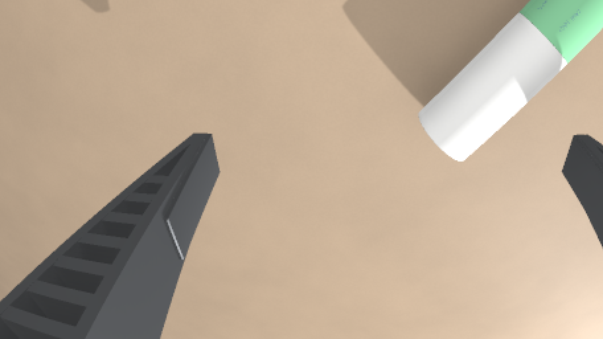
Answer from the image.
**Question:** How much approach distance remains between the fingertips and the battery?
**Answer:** The approach-axis offset between the TCP and the battery is 0.6 centimeters.

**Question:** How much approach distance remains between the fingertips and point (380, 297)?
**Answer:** The approach-axis offset between the TCP and point (380, 297) is 2.6 centimeters.

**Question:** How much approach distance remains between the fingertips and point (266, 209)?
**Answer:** The approach-axis offset between the TCP and point (266, 209) is 2.6 centimeters.

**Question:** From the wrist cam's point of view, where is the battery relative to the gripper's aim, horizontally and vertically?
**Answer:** In the plane perpendicular to the gripper's axis, the tool must move to align with the battery by 3.3 centimeters to the right and 2.8 centimeters up.

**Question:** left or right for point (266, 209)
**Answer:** With respect to the fingers, point (266, 209) is located on the left.

